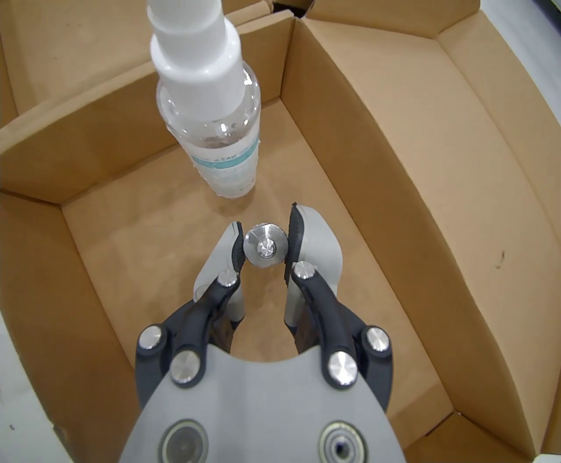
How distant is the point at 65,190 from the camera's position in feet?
0.496

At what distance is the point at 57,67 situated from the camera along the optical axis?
0.573ft

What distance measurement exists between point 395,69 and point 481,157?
0.103 m

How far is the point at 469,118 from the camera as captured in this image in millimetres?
174

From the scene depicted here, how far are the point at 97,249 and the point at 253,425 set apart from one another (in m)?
0.175

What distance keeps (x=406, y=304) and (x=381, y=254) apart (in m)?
0.047

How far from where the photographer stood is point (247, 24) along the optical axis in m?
0.116

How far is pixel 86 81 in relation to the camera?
0.574ft

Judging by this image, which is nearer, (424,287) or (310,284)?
(310,284)

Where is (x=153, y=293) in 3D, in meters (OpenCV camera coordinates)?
(-0.091, 0.053, 0.159)

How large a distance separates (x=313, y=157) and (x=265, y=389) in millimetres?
166

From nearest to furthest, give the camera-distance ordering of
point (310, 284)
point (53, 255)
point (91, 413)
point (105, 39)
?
point (310, 284)
point (91, 413)
point (53, 255)
point (105, 39)

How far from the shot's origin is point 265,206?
17.3 centimetres

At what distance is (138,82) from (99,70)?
0.120 metres

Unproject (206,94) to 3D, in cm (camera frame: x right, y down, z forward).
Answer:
(-2.1, -4.1, 6.4)

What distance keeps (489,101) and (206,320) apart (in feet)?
1.100

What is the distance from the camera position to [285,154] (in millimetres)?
179

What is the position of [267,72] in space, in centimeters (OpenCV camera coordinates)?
(-0.4, -11.3, 15.1)

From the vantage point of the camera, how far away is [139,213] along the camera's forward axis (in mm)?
165

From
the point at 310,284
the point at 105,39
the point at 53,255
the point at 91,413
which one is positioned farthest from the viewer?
the point at 105,39

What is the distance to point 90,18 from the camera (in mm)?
183

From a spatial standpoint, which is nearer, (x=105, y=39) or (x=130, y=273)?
(x=130, y=273)

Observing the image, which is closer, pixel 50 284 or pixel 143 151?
pixel 50 284
